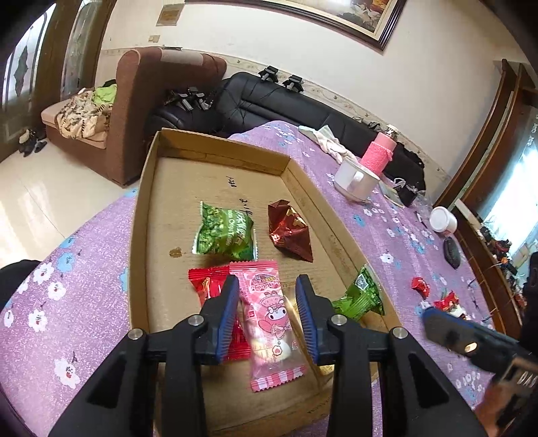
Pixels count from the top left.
- To focus on the pink snack packet located at (269,319) instead of the dark red packet located at (289,232), should a photographer set the lens nearer or farther?
- nearer
- Cutting a taut straight cable from the camera to each object, which object, the dark red packet located at (289,232) or the pink snack packet located at (269,319), gets the shorter cable?
- the pink snack packet
